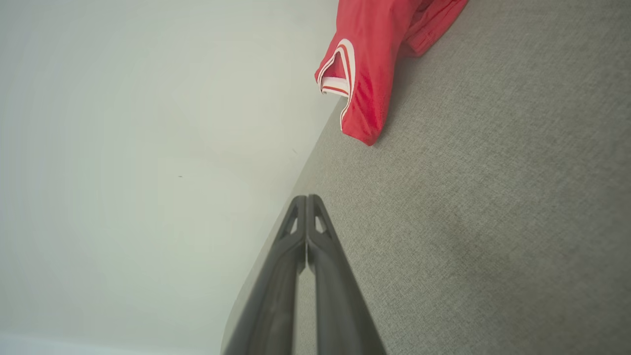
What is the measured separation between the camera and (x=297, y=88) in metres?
0.536

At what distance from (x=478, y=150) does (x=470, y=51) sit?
0.330ft

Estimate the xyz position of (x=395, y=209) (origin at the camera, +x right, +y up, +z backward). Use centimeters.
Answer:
(7.0, -1.2, -21.0)

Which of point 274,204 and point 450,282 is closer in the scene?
point 450,282

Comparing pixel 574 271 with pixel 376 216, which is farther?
pixel 376 216

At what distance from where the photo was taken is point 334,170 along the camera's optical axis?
0.369 m

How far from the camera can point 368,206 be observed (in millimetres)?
249

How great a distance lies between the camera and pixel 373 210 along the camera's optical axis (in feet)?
0.777

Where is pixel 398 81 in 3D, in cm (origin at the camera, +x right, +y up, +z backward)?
(10.0, 14.0, -29.2)

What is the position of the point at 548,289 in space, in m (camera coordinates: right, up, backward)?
(0.109, -0.044, -0.108)

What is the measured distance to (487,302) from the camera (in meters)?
0.128

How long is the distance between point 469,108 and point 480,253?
108 mm

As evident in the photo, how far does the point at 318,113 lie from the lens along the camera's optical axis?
580 mm

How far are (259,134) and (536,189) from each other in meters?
0.531

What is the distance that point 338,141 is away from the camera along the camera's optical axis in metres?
0.406

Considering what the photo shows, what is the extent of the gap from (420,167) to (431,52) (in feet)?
0.468

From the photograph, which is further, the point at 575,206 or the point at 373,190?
the point at 373,190

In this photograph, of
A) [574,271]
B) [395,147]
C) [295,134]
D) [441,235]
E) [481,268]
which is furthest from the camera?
[295,134]

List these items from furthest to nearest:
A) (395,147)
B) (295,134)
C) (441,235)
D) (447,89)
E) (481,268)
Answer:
(295,134) > (395,147) > (447,89) > (441,235) > (481,268)

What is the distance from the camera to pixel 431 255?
0.543 feet

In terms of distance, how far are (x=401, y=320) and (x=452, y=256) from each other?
0.190 ft

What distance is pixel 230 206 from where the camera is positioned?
2.132 feet
